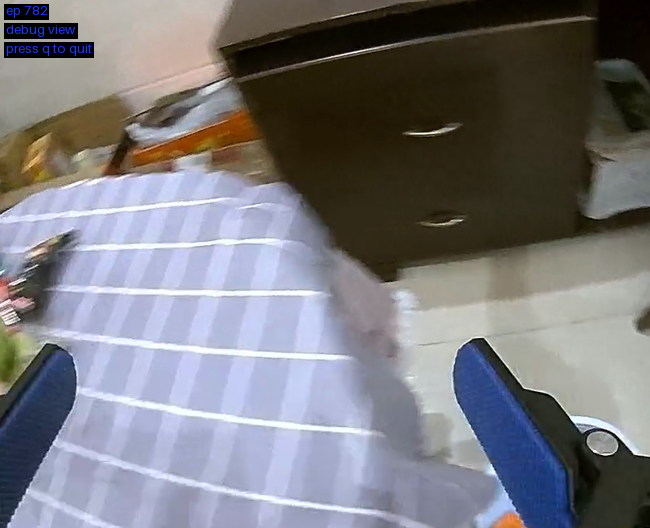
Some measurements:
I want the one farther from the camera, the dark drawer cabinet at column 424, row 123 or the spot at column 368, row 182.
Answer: Looks like the spot at column 368, row 182.
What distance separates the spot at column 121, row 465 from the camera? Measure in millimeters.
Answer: It's 227 mm away.
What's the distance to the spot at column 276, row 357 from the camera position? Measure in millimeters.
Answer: Maybe 246 mm.
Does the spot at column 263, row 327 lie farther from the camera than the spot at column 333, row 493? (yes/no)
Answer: yes
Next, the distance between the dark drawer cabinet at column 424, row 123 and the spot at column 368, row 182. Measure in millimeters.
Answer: I get 169 mm.
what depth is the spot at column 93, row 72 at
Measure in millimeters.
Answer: Maybe 1121 mm.
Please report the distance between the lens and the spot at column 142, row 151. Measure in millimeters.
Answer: 1042 mm or so.
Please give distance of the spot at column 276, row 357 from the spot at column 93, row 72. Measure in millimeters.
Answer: approx 1210 mm
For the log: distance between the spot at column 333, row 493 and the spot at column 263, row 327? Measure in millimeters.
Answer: Straight line: 101 mm.
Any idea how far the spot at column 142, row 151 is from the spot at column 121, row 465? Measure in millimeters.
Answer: About 954 mm.
